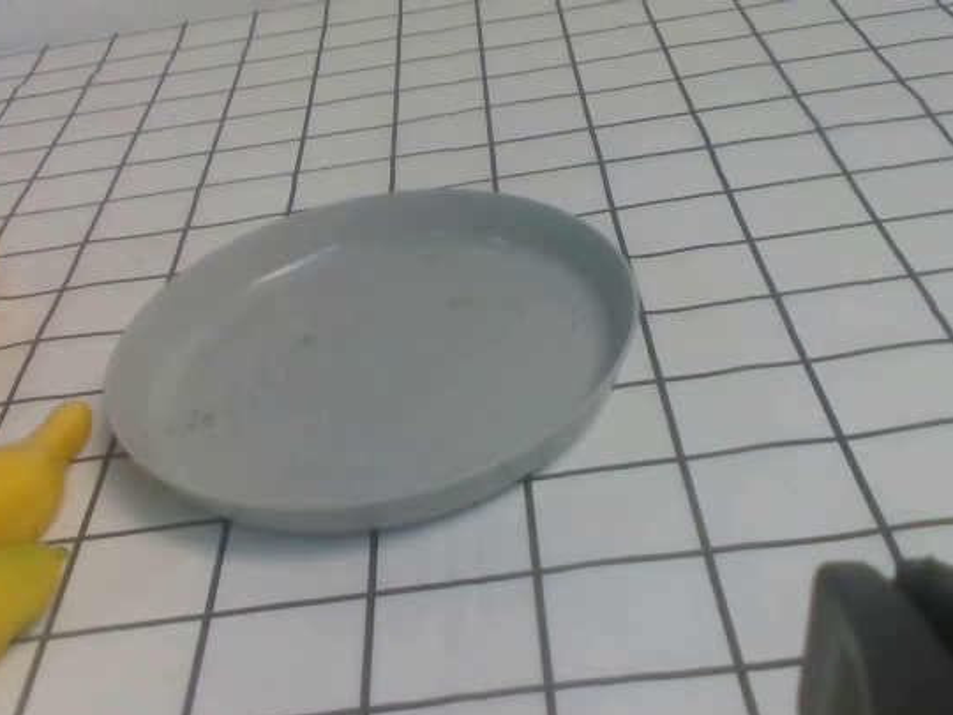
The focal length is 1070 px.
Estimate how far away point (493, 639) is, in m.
0.29
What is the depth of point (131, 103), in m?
0.63
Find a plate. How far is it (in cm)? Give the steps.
Location: (375, 361)
Edges: (110, 415), (636, 309)
Apparent span = sqrt((636 - 110)**2 + (415 - 309)**2) = 537 px
Physical span ~ 18.7 cm
Distance from the camera = focal length * physical span / apparent span = 1070 * 18.7 / 537 = 37.3 cm
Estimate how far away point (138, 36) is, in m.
0.72
